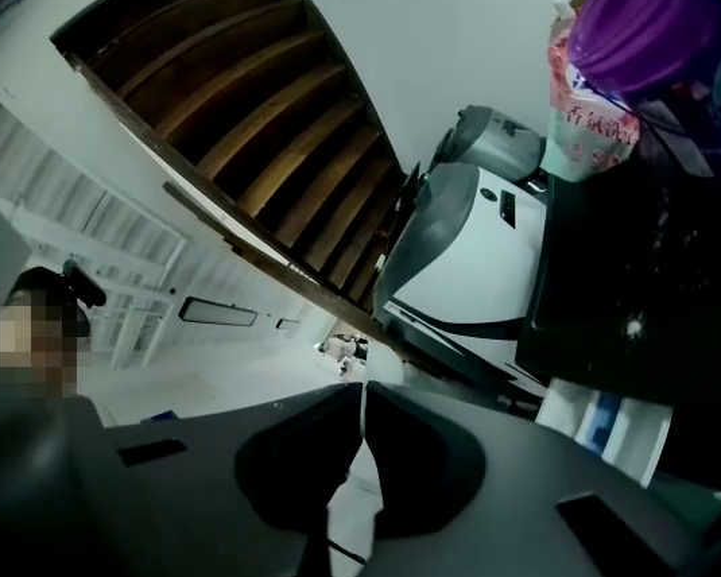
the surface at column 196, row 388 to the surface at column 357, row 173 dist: 2.26 metres
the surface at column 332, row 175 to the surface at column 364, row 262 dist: 0.81 metres
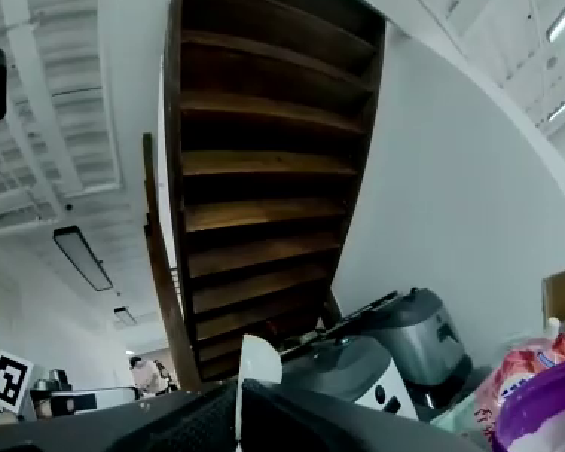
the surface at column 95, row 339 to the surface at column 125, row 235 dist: 2.13 metres
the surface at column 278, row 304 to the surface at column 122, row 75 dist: 1.81 metres
